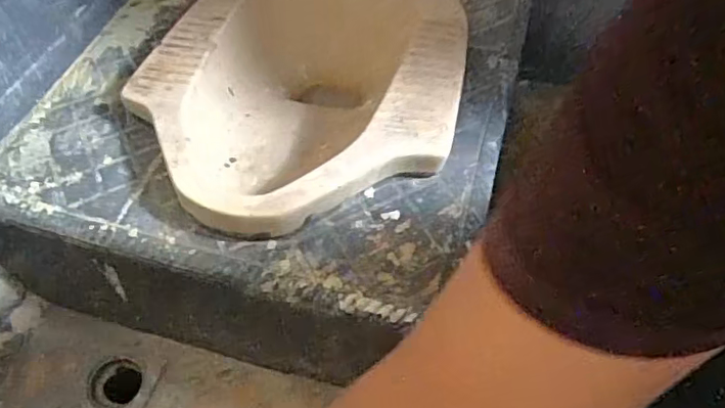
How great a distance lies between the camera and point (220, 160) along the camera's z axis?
70.5 cm

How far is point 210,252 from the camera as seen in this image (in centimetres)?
61.6

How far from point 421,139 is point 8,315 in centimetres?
58.6

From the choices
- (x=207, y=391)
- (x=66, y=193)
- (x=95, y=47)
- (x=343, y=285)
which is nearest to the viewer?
(x=343, y=285)

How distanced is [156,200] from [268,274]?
0.536 feet

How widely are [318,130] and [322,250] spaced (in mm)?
214

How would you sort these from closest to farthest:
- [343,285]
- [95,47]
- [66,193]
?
[343,285], [66,193], [95,47]

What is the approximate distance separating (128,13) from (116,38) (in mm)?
53

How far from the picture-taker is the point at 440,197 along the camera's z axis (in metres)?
0.665

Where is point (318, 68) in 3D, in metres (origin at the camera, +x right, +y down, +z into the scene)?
(-0.066, -0.200, 0.891)

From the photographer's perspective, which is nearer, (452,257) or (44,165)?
(452,257)

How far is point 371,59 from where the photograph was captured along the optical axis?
0.910 meters

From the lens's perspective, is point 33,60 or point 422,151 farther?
point 33,60

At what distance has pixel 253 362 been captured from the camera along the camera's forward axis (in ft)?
2.462

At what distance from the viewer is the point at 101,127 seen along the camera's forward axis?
0.730 metres

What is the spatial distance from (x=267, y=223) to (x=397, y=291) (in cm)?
14.5

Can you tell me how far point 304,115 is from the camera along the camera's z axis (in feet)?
2.666

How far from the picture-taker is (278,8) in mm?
847

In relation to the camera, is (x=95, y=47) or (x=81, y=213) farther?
(x=95, y=47)

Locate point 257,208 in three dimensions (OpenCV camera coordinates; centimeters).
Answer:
(-10.5, 0.4, 59.3)

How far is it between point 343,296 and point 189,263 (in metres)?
0.164

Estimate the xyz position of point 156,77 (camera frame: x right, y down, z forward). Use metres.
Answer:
(-0.251, -0.155, 0.717)

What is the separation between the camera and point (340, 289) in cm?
59.4
